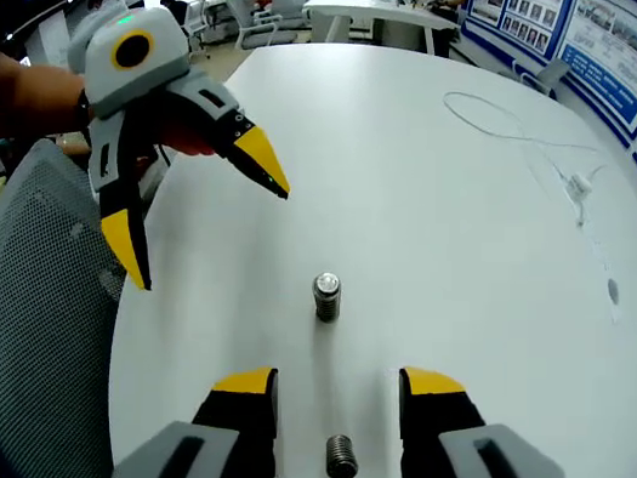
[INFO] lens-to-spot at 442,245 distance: 21.0 centimeters
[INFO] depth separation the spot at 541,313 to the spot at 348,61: 28.2 centimeters
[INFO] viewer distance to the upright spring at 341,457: 9.0 centimeters
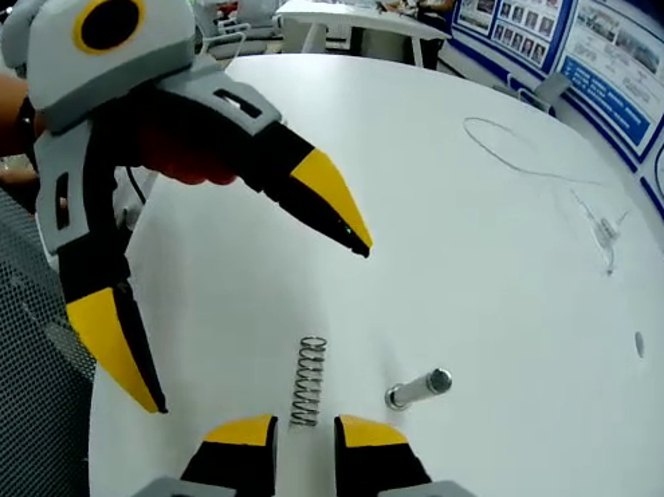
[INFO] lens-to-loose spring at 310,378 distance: 15.1 centimeters
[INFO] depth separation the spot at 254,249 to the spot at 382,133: 12.0 centimeters
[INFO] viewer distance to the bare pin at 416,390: 11.5 centimeters
